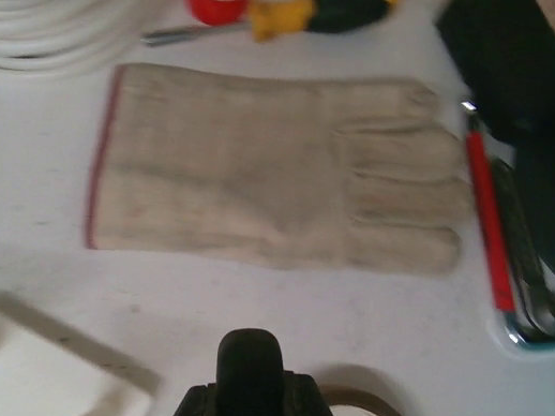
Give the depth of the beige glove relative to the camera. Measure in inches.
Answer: 10.5
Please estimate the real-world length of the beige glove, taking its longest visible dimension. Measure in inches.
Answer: 9.7
